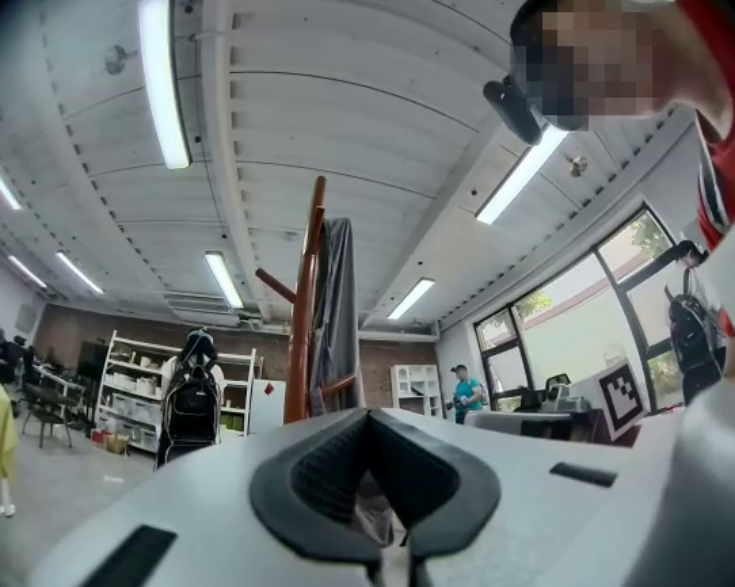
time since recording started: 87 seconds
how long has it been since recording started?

87 seconds

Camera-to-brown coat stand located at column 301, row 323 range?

0.34 metres.

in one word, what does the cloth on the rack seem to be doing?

hanging

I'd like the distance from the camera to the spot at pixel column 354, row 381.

0.35 metres.

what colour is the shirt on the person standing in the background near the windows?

teal blue

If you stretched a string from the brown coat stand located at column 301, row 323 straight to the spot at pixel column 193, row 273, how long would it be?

3.43 metres.

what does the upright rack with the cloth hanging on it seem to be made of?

brown wood

